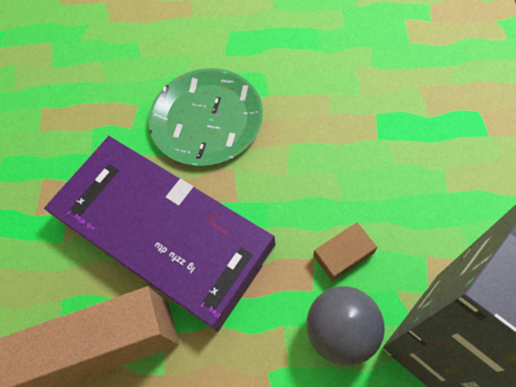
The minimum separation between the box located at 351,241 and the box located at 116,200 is 3.8 cm.
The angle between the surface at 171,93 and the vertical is 64°.
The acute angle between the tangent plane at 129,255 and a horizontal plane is 0°.
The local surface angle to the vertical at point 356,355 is 34°.
